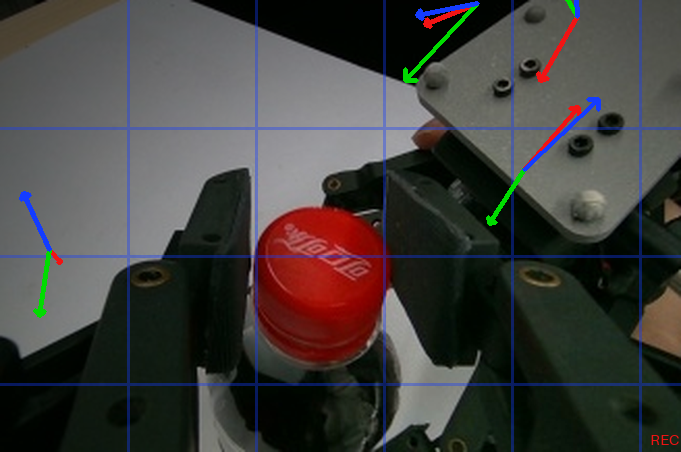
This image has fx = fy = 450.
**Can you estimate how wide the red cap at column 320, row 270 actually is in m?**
about 0.029 meters

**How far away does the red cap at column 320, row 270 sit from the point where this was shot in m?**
about 0.096 meters

